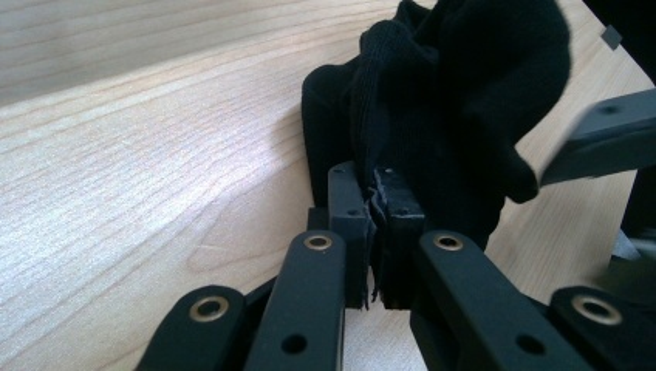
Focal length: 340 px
- For this image, is pixel (511, 217) less than 7.3 cm away from the camera?
- no
- What's the length of the vector from pixel (147, 87) to pixel (364, 252)? Answer in cm. Roughly is fine.
- I'd say 9 cm.
- How far into the scene is pixel (147, 87), counting from the camera? Answer in cm. Roughly is fine.
- That's 11 cm.
- Identify whichever of pixel (452, 223) and pixel (364, 252) lies farther from the camera.
- I think pixel (452, 223).
- Which is more close to camera, pixel (608, 201) or pixel (252, 286)?
- It's pixel (252, 286).
- Depth of pixel (576, 23) from the viewer? Answer in cm. Roughly is fine.
- Pixel (576, 23) sits about 33 cm away.
